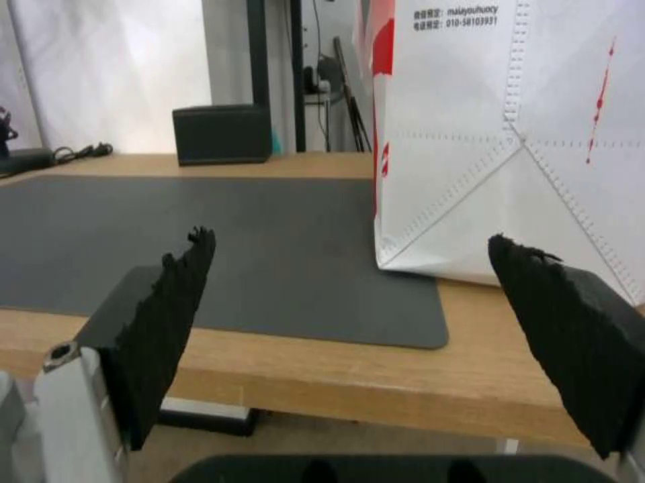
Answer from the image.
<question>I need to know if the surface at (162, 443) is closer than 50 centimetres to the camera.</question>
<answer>No.</answer>
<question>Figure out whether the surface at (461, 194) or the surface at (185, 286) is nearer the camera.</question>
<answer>The surface at (185, 286).</answer>
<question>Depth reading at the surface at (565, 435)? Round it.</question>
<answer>21 centimetres.</answer>
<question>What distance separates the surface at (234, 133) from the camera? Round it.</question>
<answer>74 centimetres.</answer>
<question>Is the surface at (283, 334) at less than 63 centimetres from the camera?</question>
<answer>Yes.</answer>
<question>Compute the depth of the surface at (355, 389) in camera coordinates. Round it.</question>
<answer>22 centimetres.</answer>
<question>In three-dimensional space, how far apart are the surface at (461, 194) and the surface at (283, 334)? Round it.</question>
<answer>17 centimetres.</answer>
